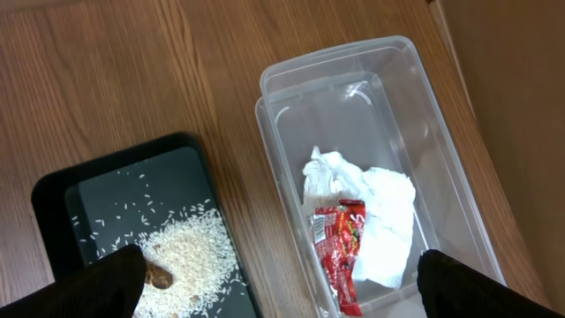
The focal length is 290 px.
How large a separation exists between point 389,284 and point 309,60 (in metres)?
0.304

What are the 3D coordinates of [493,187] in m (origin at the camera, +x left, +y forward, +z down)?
(-0.324, 0.439, 0.043)

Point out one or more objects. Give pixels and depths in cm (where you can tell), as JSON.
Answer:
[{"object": "clear tub", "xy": [291, 97]}, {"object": "black tray", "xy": [115, 194], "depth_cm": 35.0}]

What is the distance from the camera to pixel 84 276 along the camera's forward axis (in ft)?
0.226

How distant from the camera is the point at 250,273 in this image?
0.363m

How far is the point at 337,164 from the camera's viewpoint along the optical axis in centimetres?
37.9

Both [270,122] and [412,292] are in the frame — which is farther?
[412,292]

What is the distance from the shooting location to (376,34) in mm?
447

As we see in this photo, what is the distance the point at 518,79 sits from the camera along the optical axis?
0.393 m

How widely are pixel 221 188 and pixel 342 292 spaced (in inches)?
7.69

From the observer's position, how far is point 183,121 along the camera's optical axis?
14.93 inches

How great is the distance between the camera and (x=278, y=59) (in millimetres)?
414

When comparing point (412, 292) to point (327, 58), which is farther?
point (412, 292)

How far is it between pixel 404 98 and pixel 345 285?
0.818 ft

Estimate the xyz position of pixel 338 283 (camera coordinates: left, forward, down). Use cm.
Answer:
(-6.3, 33.4, 14.3)

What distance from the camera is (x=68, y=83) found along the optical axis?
1.196ft

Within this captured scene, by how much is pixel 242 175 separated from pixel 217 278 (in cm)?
13.2
